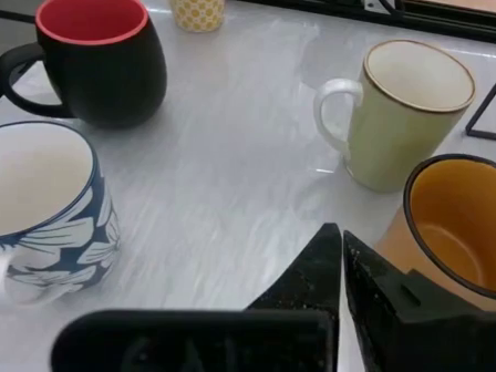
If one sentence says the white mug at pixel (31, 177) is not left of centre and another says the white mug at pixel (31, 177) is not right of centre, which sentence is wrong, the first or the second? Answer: the first
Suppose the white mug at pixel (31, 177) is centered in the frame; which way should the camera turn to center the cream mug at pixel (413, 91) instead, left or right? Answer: right
